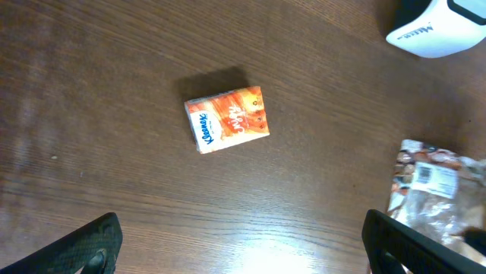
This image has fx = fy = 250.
gripper opening for the small orange Kleenex pack = 0.051m
the small orange Kleenex pack depth = 0.241m
the small orange Kleenex pack end-to-end length = 0.074m
